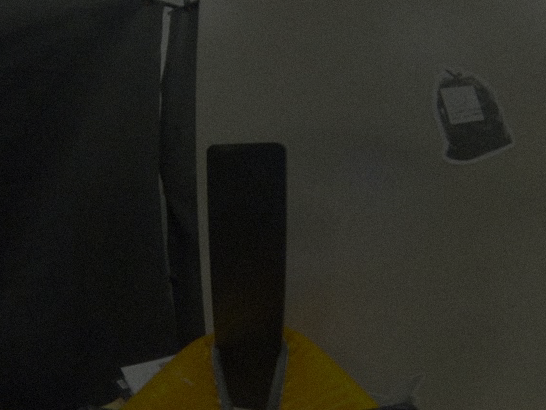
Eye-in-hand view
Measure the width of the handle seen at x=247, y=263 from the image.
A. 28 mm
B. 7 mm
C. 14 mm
A
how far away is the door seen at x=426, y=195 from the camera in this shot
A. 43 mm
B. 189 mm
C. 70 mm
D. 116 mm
D
